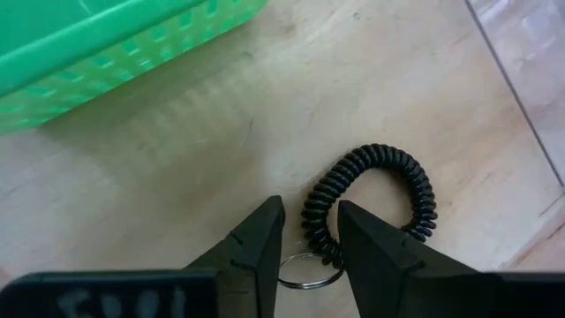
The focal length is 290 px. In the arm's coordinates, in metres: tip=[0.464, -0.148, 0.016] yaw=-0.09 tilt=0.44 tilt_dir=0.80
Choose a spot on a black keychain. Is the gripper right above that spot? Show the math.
Black keychain: pixel (375, 199)
Spot straight below the gripper: (311, 211)
Error right in the image ≈ 0.025 m
Error up in the image ≈ 0.004 m
Image right, in the arm's axes = (cos(yaw), sin(yaw)) = (cos(-0.09), sin(-0.09)) = (0.996, -0.090)
Image up, in the arm's axes = (-sin(yaw), cos(yaw)) = (0.090, 0.996)
Move = error right * image right + error up * image up = 0.025 * (0.996, -0.090) + 0.004 * (0.090, 0.996) = (0.025, 0.002) m
Target = tip + move = (0.464, -0.148) + (0.025, 0.002) = (0.489, -0.146) m
Distance to move = sqrt(0.025^2 + 0.002^2) = 0.025 m
Lined up (within 0.02 m)? 0.025 >= 0.02, so no
